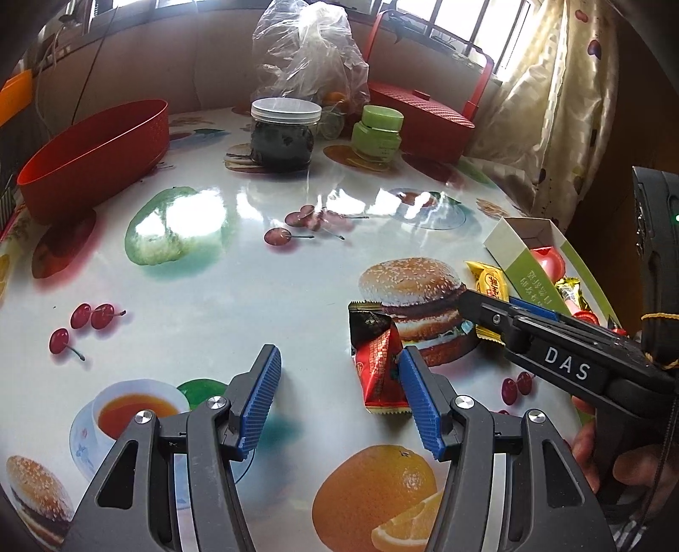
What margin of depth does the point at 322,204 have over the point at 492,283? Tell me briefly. by 1.6 inches
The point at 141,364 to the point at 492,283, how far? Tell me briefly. roughly 9.1 inches
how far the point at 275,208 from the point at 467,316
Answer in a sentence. The distance is about 6.3 inches.
